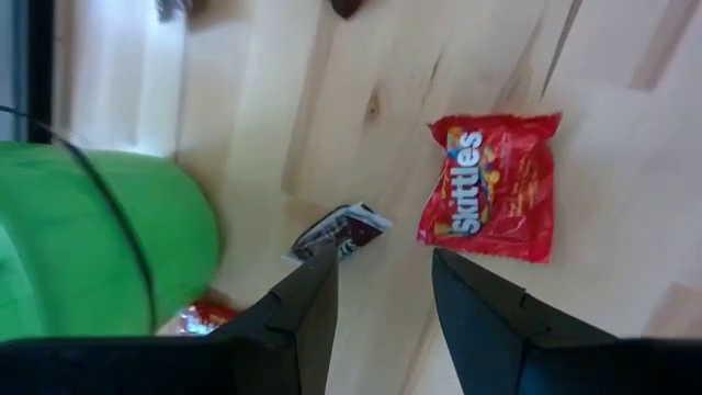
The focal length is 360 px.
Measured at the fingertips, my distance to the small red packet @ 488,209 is 10 cm.
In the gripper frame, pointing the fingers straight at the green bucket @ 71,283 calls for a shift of 12 cm to the left and 2 cm down.
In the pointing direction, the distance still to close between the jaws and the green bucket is 2 cm.
